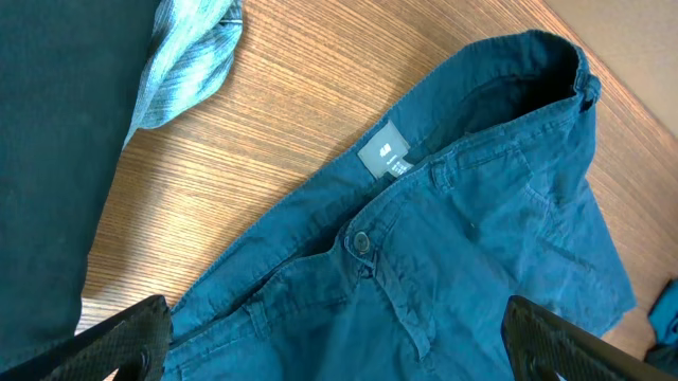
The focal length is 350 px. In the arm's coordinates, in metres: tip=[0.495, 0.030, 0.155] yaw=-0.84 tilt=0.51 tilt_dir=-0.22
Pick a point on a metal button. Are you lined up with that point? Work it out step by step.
Metal button: at (361, 239)
Spot straight below the gripper: (242, 201)
Gap right in the image ≈ 0.072 m
Gap up in the image ≈ -0.023 m
Image right, in the arm's axes = (cos(yaw), sin(yaw)) = (cos(-0.84), sin(-0.84)) = (0.667, -0.745)
Image up, in the arm's axes = (-sin(yaw), cos(yaw)) = (0.745, 0.667)
Move = gap right × image right + gap up × image up = 0.072 × (0.667, -0.745) + (-0.023) × (0.745, 0.667) = (0.031, -0.069) m
Goal = tip + move = (0.495, 0.030) + (0.031, -0.069) = (0.526, -0.039) m
Length of the move = √(0.031² + (-0.069)²) = 0.076 m
Lined up (within 0.02 m)? 0.076 ≥ 0.02, so no
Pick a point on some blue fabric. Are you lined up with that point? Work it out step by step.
Blue fabric: at (196, 24)
Spot straight below the gripper: (242, 201)
Gap right in the image ≈ -0.027 m
Gap up in the image ≈ 0.103 m
Image right, in the arm's axes = (cos(yaw), sin(yaw)) = (cos(-0.84), sin(-0.84)) = (0.667, -0.745)
Image up, in the arm's axes = (-sin(yaw), cos(yaw)) = (0.745, 0.667)
Move = gap right × image right + gap up × image up = -0.027 × (0.667, -0.745) + 0.103 × (0.745, 0.667) = (0.059, 0.089) m
Goal = tip + move = (0.495, 0.030) + (0.059, 0.089) = (0.554, 0.119) m
Length of the move = √(0.059² + 0.089²) = 0.107 m
Lined up (within 0.02 m)? 0.107 ≥ 0.02, so no
